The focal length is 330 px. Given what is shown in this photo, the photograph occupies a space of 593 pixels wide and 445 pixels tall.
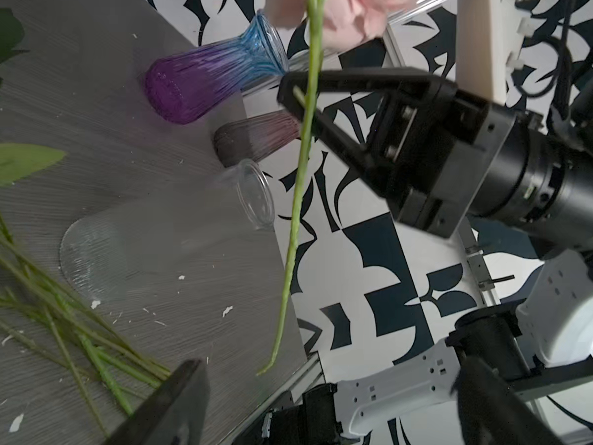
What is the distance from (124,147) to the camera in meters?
0.473

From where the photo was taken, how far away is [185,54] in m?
0.535

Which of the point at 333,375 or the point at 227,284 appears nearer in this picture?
the point at 227,284

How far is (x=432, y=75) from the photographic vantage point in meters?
0.148

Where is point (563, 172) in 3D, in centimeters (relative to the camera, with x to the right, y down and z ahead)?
(14.5, -2.5, 16.5)

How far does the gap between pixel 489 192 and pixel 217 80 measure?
0.479 m

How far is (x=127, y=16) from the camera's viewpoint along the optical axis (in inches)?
22.15

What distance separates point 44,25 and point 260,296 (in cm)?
52.1

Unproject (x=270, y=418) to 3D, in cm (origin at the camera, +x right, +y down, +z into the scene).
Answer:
(-3.7, 29.0, 56.9)

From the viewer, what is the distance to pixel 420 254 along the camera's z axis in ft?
2.654

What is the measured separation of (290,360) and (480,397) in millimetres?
699

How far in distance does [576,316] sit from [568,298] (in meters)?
0.022

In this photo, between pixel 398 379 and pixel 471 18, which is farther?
pixel 398 379

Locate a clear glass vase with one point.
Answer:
(159, 235)

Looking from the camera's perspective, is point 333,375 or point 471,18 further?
point 333,375

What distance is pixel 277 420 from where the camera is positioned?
1.835 feet

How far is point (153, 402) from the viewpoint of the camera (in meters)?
0.080

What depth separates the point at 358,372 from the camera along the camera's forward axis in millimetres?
844
